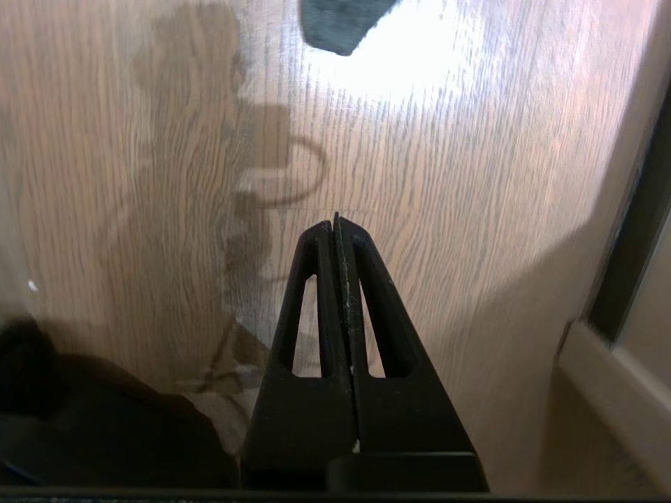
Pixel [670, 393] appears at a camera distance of 421 mm.
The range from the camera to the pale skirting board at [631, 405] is 453 mm.
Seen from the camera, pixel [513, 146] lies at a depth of 451 mm.
